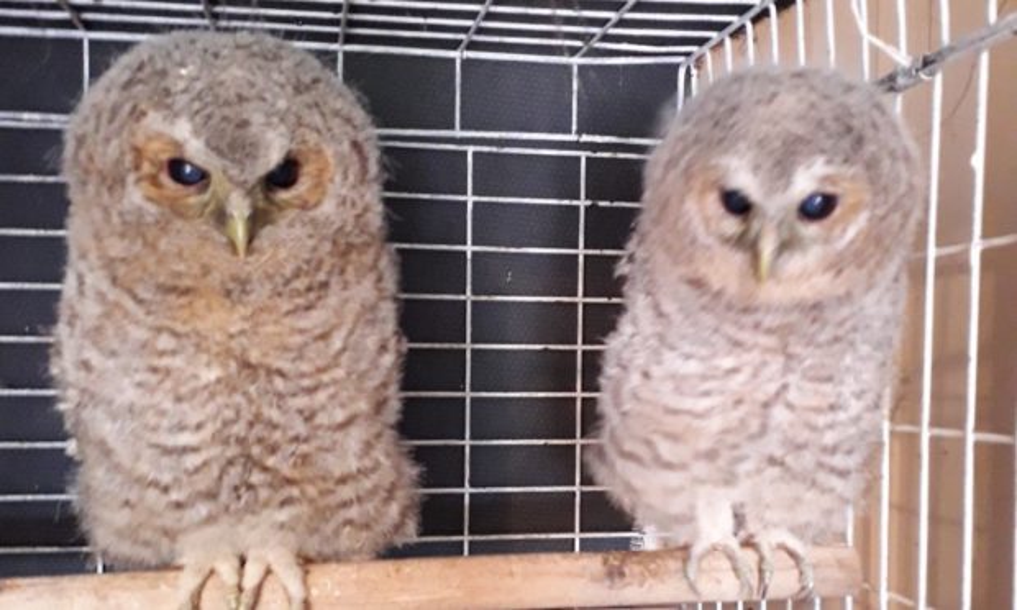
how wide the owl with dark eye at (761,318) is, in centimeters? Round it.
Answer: 13
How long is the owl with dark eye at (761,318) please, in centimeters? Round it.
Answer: 25
